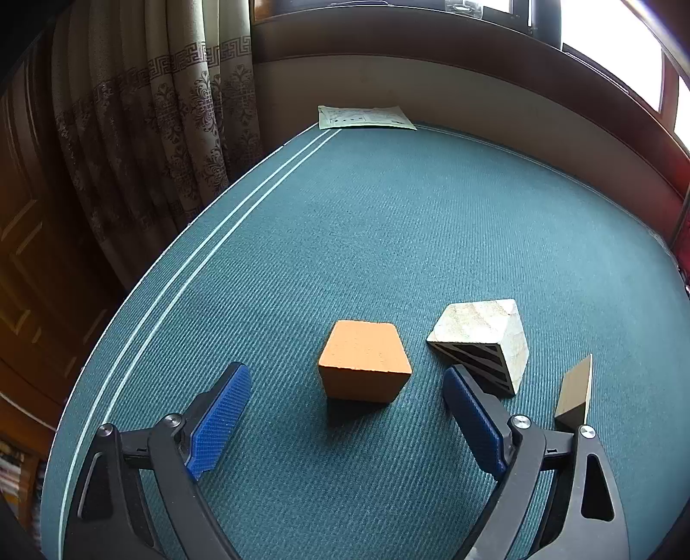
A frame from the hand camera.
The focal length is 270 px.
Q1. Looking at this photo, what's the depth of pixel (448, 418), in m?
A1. 0.106

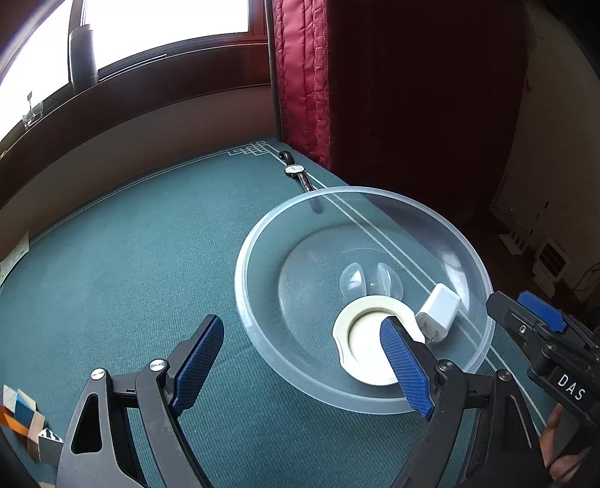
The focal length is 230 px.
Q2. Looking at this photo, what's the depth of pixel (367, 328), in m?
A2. 0.152

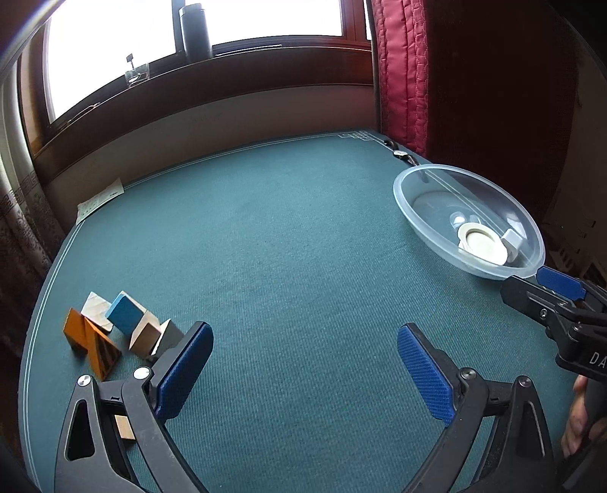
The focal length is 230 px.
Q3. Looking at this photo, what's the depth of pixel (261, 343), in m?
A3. 0.173

